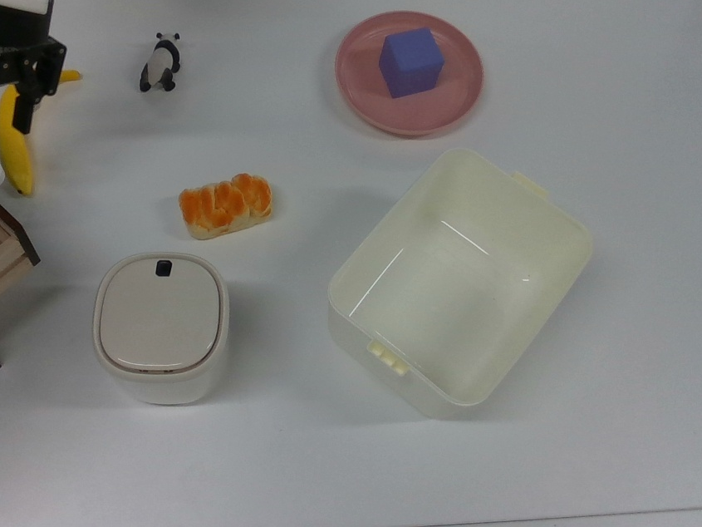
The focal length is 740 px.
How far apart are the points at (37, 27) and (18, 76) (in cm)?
7.4
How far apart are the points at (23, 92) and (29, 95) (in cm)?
1.4
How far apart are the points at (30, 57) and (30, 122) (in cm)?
8.9
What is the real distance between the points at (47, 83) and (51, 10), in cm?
10.4
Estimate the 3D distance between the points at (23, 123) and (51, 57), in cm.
8.0
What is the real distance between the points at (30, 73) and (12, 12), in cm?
8.8
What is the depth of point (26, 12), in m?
0.677
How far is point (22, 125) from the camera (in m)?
0.801
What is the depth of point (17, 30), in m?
0.684
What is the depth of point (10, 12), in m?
0.672
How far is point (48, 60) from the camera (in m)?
0.780
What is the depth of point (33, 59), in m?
0.754
